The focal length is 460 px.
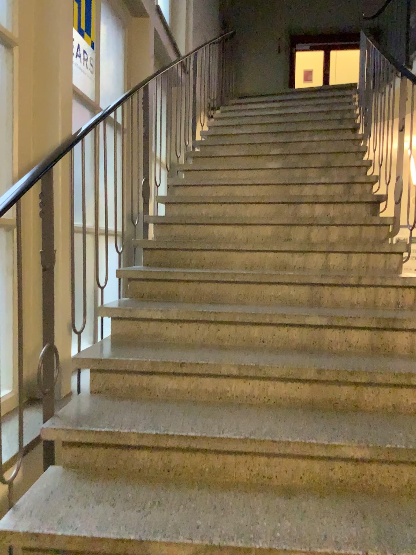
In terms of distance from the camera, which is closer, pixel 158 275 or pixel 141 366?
pixel 141 366

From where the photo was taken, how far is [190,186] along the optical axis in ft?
11.8

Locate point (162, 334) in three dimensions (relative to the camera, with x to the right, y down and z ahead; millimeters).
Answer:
(-206, 288, 2123)

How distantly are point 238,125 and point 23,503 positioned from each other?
4.23 m

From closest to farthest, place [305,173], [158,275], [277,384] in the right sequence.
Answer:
[277,384], [158,275], [305,173]

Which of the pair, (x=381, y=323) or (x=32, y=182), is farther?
(x=381, y=323)

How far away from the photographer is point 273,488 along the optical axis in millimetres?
1508

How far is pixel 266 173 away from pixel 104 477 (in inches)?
110

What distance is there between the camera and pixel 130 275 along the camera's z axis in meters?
2.55

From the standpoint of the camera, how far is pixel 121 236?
2580 millimetres

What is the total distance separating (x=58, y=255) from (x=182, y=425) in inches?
29.6

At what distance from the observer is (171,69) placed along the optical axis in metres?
4.09

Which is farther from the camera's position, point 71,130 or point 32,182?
point 71,130

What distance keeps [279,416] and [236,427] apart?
203 millimetres

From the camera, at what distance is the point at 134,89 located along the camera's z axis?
287 centimetres

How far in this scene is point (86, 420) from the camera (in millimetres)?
1662

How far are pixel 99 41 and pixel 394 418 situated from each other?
3.49 metres

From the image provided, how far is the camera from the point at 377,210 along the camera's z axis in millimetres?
3156

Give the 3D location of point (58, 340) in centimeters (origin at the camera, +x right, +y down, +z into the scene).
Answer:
(-55, 25, 170)

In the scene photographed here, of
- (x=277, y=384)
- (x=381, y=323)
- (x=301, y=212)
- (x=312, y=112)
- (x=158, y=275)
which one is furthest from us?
(x=312, y=112)

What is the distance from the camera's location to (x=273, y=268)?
2.53 meters

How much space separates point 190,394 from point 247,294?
0.65m

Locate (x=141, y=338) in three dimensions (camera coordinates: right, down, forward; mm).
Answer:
(-306, 308, 2125)
